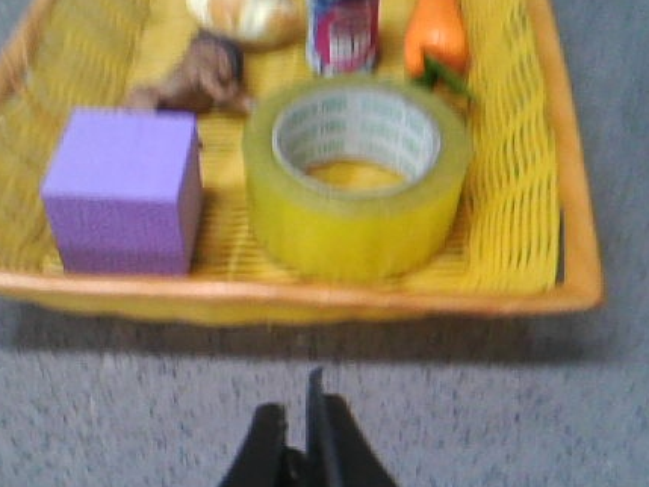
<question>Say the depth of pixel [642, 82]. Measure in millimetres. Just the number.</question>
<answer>485</answer>
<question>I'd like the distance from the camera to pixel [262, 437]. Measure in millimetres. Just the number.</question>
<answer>99</answer>
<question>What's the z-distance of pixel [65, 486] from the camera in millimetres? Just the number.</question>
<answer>301</answer>
